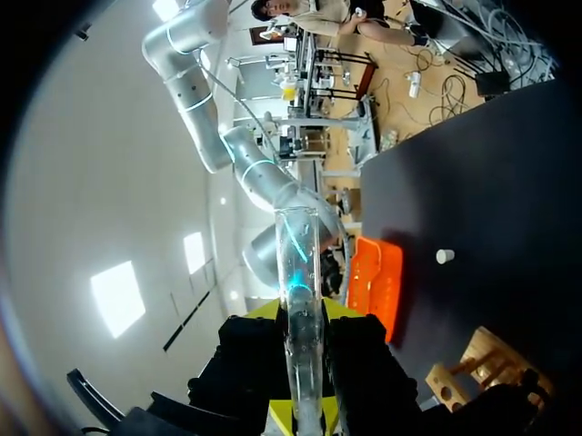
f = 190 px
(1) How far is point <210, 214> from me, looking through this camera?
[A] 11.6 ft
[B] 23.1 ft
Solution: A
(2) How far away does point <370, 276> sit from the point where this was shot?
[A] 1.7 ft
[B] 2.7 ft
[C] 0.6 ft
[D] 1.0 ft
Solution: A
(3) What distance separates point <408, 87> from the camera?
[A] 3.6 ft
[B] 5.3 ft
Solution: A
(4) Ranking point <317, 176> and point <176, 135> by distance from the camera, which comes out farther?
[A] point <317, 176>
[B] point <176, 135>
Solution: B
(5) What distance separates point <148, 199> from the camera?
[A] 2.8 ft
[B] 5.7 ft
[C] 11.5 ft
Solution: B
